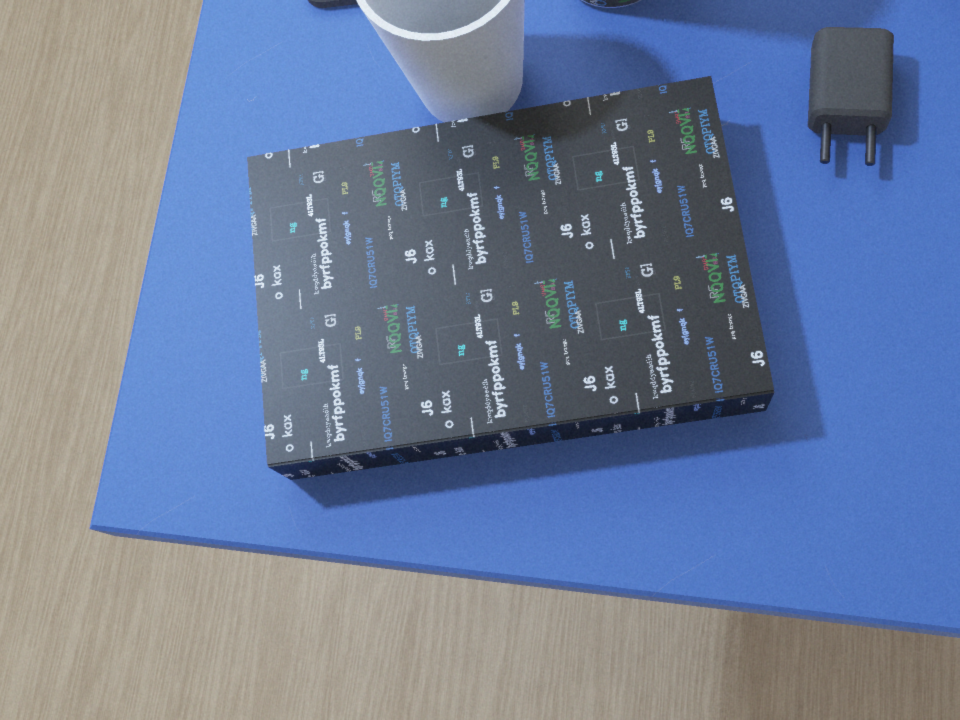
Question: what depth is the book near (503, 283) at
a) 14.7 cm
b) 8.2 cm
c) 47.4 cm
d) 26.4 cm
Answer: c

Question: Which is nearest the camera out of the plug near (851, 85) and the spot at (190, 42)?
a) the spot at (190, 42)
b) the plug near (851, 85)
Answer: b

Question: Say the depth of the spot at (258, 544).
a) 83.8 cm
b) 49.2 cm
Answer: b

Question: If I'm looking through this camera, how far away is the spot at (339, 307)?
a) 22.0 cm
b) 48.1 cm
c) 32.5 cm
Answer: b

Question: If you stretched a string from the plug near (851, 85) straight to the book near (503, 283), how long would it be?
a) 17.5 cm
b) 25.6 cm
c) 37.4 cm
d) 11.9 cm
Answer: a

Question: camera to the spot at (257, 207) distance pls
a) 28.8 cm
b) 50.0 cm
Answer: b

